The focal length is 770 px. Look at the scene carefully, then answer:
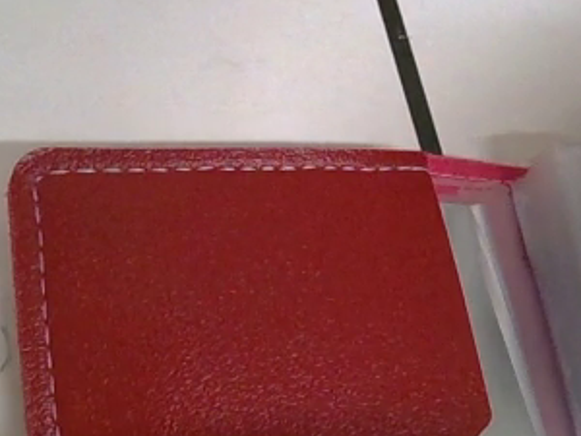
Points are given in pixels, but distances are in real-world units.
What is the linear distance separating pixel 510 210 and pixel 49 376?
73 millimetres

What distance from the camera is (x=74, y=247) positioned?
0.10 m

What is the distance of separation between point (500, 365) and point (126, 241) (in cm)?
5.7

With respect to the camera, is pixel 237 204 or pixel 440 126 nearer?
pixel 237 204

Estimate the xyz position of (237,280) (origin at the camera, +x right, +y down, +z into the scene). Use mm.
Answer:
(-7, 8, 103)

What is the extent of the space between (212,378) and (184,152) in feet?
0.10

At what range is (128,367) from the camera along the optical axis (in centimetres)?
9.6

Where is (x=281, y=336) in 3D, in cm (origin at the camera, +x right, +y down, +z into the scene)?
(-0.1, 1.6, 10.2)

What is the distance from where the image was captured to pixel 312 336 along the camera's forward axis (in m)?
0.10

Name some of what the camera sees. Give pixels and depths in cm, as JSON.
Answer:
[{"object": "card holder", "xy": [239, 328], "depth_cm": 10.1}]

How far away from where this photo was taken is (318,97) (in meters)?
0.13

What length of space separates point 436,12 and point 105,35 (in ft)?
0.19

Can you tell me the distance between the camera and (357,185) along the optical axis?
114mm

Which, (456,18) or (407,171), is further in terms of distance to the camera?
(456,18)

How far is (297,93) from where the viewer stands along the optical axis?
126 mm

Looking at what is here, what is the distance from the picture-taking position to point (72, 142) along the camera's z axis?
0.11 meters

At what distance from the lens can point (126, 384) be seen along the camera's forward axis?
0.10 metres
